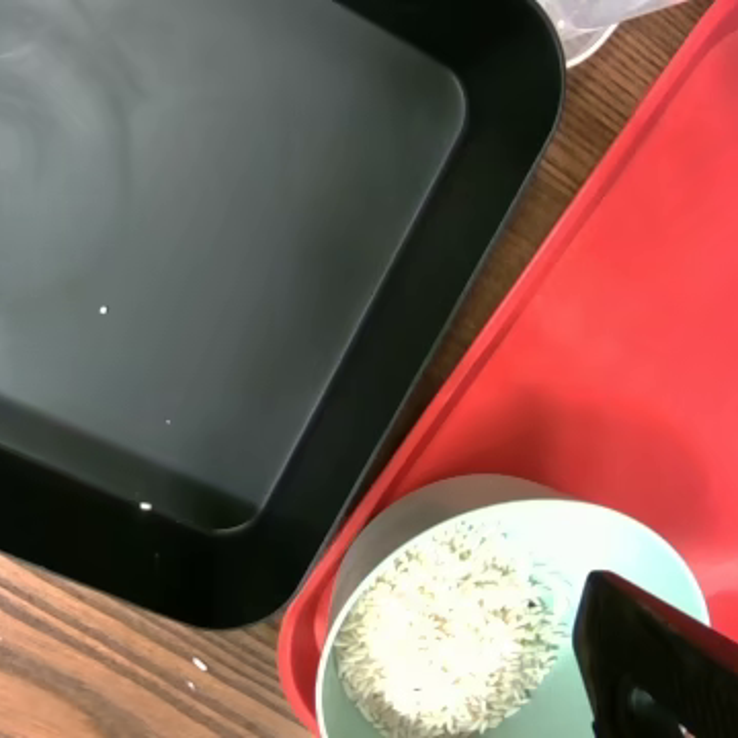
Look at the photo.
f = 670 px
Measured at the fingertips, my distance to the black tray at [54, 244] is 144mm.
